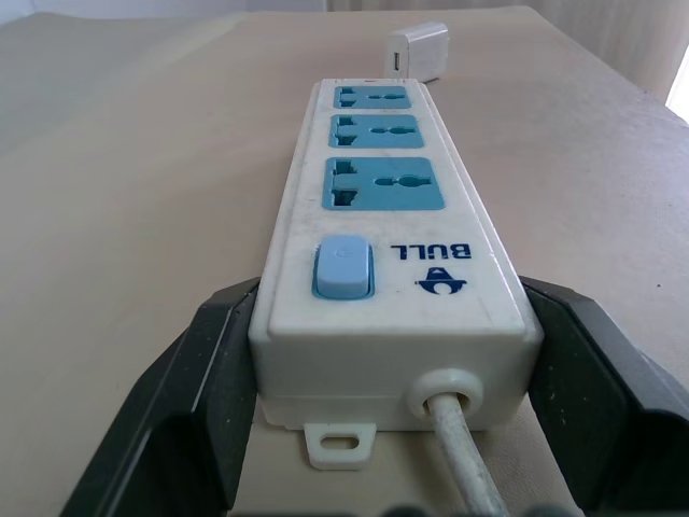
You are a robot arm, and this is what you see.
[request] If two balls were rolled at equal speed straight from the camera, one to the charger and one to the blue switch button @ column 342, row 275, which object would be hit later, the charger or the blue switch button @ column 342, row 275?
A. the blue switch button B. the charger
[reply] B
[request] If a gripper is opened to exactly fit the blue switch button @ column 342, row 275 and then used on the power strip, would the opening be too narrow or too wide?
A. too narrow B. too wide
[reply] A
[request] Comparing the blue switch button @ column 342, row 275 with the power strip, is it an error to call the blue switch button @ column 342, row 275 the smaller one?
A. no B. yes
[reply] A
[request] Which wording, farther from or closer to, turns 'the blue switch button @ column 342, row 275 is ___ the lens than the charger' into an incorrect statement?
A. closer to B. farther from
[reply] B
